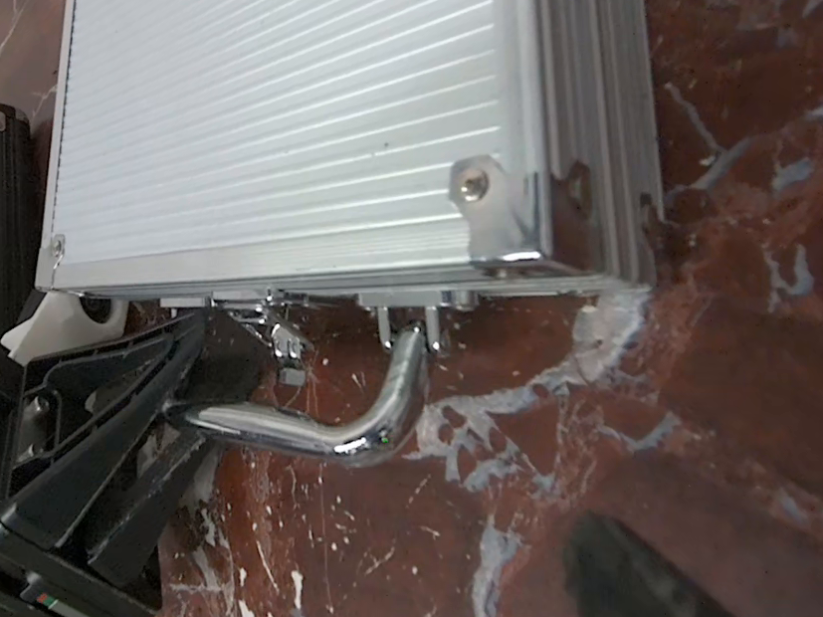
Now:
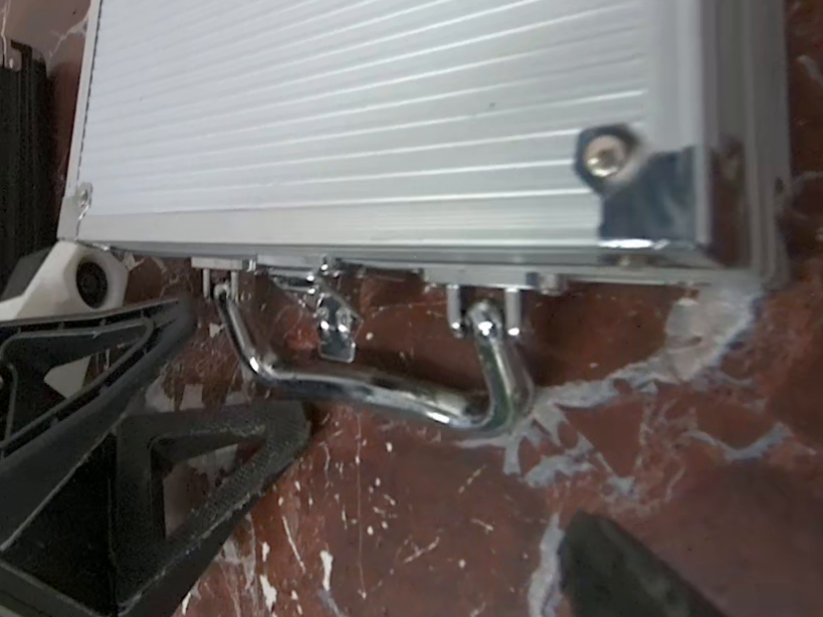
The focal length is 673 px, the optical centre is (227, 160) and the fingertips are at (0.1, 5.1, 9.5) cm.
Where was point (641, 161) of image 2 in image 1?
[498, 188]
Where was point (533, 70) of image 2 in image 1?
[417, 113]
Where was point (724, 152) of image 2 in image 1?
[566, 176]
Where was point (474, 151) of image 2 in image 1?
[374, 186]
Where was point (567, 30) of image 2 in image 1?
[442, 77]
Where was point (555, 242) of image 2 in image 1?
[439, 261]
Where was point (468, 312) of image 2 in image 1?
[399, 333]
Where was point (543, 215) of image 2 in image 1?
[429, 238]
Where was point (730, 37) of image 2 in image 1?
[568, 78]
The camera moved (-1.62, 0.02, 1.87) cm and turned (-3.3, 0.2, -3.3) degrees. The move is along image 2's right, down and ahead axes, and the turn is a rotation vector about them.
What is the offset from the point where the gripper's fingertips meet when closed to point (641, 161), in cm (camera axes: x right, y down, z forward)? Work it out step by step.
Match in image 1: (498, 188)
Lens distortion: small
Corrected for the turn = (498, 188) rotated by (3.3, -0.2, 3.3) degrees = (494, 165)
Shift in x = 494 - 641 = -147 px
Pixels from centre = 494 - 227 = 267 px
Depth = (focal length * move right - pixels from centre * move ahead) / shift = (673 * (-1.62) - 267 * 1.87) / (-147) = (-1090.26 - 499.29) / (-147) = -1589.55 / (-147) = 10.8 cm
Right of the camera = (x - centre x) * depth / focal length = (641 - 227) * 10.8 / 673 = 6.6 cm
Down from the camera = (y - centre y) * depth / focal length = (161 - 160) * 10.8 / 673 = 0.0 cm
From the fingertips = (right, down, depth) - fingertips = (6.6, 0.0, 10.8) - (0.1, 5.1, 9.5) = (6.5, -5.1, 1.3) cm
Between the fingers? no
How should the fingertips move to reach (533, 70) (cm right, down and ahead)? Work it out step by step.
Match in image 1: (417, 113)
Lens distortion: small
Corrected for the turn = (417, 113) rotated by (3.3, -0.2, 3.3) degrees = (419, 85)
Shift in x = 419 - 533 = -114 px
Pixels from centre = 419 - 227 = 192 px
Depth = (focal length * move right - pixels from centre * move ahead) / shift = (673 * (-1.62) - 192 * 1.87) / (-114) = (-1090.26 - 359.04) / (-114) = -1449.3 / (-114) = 12.7 cm
Right of the camera = (x - centre x) * depth / focal length = (533 - 227) * 12.7 / 673 = 5.8 cm
Down from the camera = (y - centre y) * depth / focal length = (70 - 160) * 12.7 / 673 = -1.7 cm
From the fingertips = (right, down, depth) - fingertips = (5.8, -1.7, 12.7) - (0.1, 5.1, 9.5) = (5.7, -6.8, 3.2) cm
Between the fingers? no
